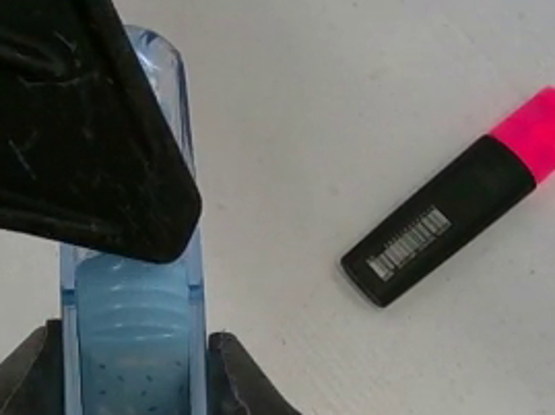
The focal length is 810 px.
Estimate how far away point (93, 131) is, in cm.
11.7
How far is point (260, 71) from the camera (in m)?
0.33
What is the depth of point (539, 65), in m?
0.32
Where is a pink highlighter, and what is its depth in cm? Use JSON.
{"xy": [508, 162], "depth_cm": 29.3}
